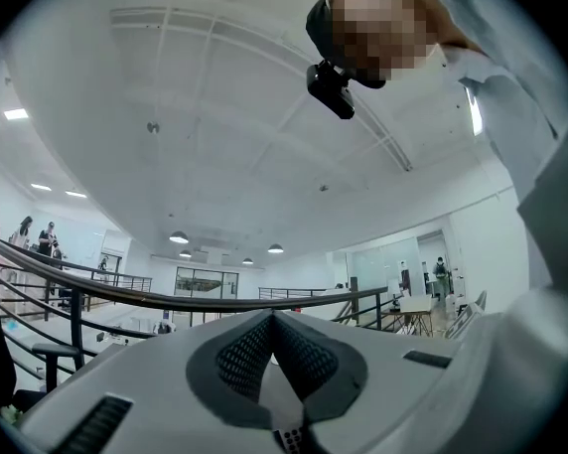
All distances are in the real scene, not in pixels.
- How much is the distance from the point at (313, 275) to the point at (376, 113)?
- Around 4.81 m.
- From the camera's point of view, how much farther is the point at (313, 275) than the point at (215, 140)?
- It's 2.67 m deeper.
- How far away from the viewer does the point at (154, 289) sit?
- 4.55 m or so.
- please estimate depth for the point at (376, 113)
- Looks like 1.79 m.
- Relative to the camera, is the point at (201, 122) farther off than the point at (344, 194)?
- Nope.
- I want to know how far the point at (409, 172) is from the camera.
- Approximately 2.94 m.
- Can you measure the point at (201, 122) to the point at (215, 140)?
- They're about 0.44 m apart.
